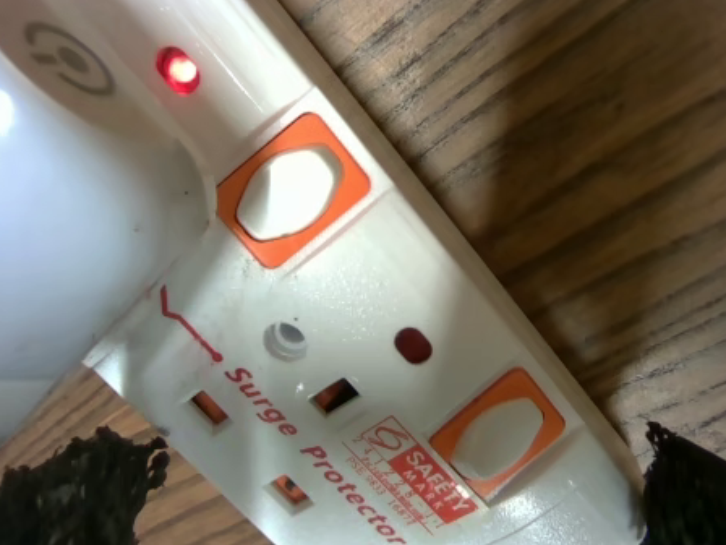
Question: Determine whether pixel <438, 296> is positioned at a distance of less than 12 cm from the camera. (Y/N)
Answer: Y.

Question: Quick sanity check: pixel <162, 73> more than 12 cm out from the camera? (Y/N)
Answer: N.

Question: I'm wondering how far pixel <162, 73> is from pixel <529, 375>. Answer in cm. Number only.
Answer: 7.4

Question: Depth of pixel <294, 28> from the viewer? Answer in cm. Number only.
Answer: 9.0

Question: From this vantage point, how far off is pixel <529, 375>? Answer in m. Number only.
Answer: 0.089

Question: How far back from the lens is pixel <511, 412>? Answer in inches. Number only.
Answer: 3.5

